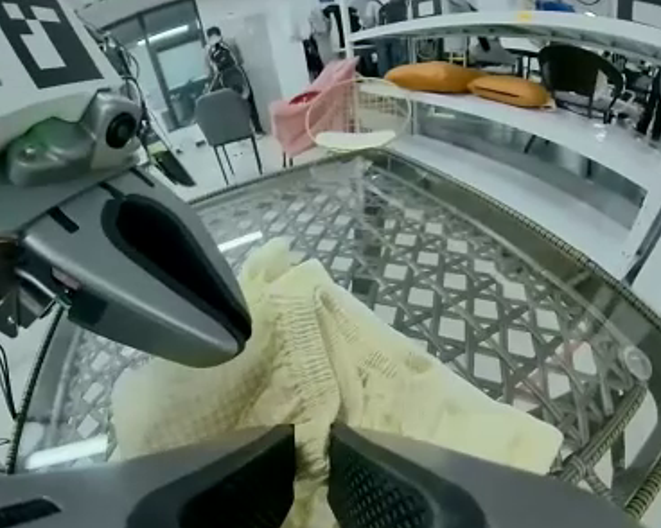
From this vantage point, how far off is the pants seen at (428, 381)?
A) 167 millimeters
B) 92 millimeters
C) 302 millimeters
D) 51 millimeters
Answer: A)
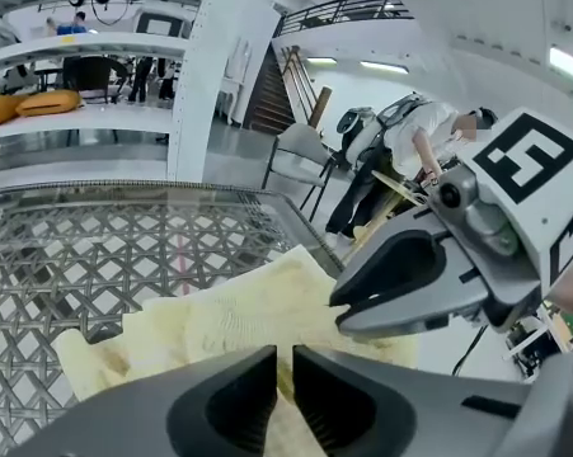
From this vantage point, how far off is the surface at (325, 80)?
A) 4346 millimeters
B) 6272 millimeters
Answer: A)
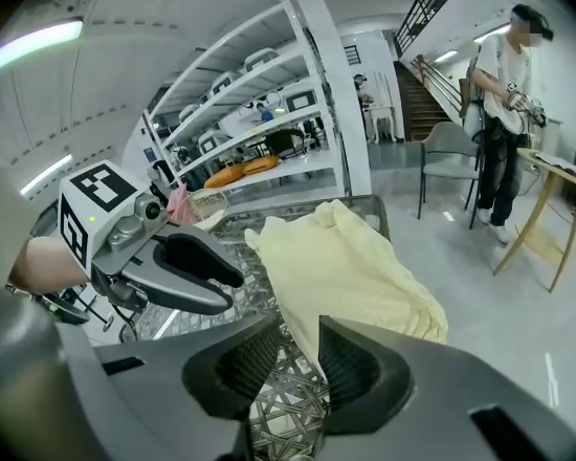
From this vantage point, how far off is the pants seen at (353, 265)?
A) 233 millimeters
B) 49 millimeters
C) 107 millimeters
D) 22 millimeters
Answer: A)
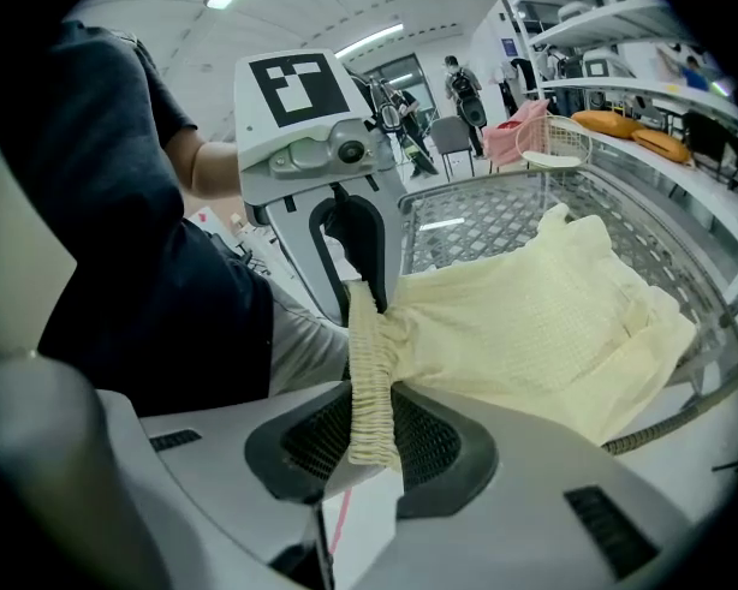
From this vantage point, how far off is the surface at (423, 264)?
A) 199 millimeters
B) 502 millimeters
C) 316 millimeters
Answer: C)
